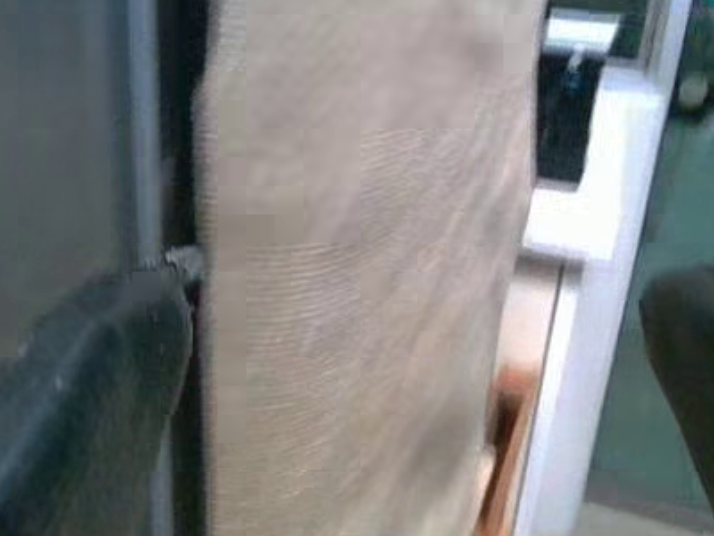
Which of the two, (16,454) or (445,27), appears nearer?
(16,454)

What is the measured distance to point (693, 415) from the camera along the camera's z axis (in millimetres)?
90

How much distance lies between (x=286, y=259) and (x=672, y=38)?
3.250ft

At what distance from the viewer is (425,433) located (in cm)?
24.6

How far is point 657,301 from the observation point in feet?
0.318

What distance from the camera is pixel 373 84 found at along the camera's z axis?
0.151 metres

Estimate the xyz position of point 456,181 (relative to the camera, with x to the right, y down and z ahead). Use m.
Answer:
(0.030, -0.026, 0.215)

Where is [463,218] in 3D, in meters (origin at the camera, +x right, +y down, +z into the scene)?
(0.034, -0.016, 0.230)

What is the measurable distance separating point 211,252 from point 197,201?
0.033 ft

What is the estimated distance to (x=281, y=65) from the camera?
128 millimetres

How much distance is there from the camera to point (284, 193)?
138 millimetres

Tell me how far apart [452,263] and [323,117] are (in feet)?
0.333

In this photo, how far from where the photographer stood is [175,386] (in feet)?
0.329

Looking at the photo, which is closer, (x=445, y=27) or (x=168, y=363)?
(x=168, y=363)

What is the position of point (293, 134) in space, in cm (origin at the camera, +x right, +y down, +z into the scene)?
(-1.2, -2.5, 13.5)

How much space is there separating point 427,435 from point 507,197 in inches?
3.69

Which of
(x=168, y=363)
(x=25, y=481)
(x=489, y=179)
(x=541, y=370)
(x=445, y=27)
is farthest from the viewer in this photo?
(x=541, y=370)

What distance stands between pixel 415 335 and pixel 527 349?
530 mm

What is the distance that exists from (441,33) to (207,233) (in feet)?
0.273

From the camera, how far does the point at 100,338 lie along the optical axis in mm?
73

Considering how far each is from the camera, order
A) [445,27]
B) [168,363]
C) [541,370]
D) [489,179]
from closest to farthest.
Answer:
[168,363], [445,27], [489,179], [541,370]

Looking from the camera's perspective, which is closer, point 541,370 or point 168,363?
point 168,363

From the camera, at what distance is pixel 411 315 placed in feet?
0.673
